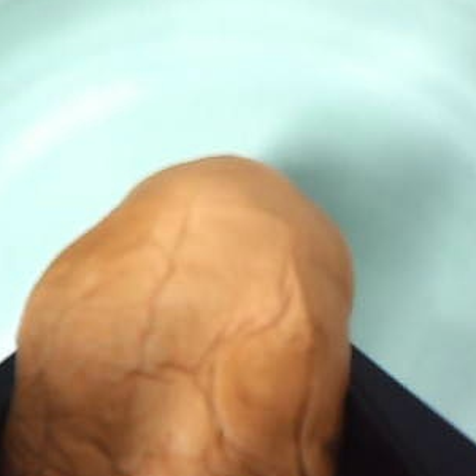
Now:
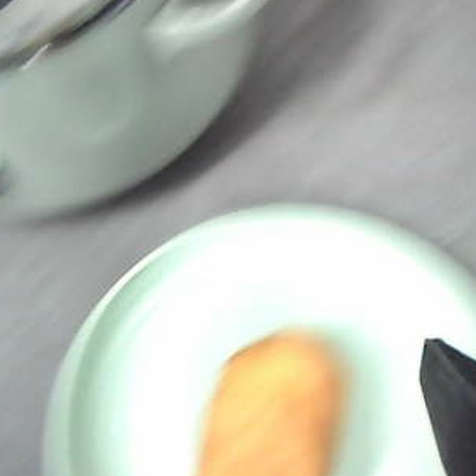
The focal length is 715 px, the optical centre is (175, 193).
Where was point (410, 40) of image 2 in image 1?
out of view
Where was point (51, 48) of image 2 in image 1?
out of view
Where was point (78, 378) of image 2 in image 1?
out of view
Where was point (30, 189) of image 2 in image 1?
out of view
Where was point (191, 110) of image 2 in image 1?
out of view
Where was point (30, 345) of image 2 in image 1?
out of view
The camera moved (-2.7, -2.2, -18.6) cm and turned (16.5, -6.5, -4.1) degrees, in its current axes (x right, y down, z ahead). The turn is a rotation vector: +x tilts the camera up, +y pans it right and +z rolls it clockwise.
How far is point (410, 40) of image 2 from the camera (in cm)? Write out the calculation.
In image 1: out of view, so can't triangulate
Estimated depth ≈ 40.4 cm
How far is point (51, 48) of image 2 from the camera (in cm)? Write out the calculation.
In image 1: out of view, so can't triangulate
Estimated depth ≈ 27.7 cm
